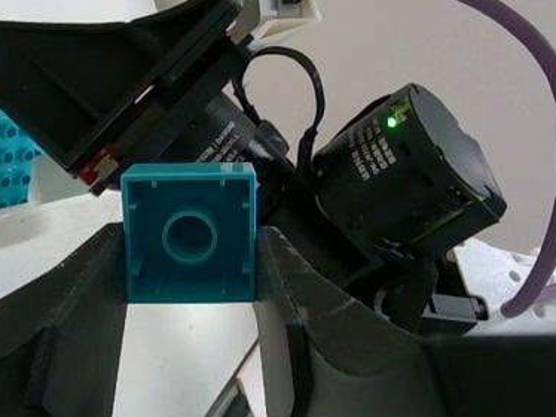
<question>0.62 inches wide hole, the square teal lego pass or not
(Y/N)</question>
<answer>N</answer>
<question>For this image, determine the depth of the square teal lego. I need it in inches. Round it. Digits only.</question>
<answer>6</answer>
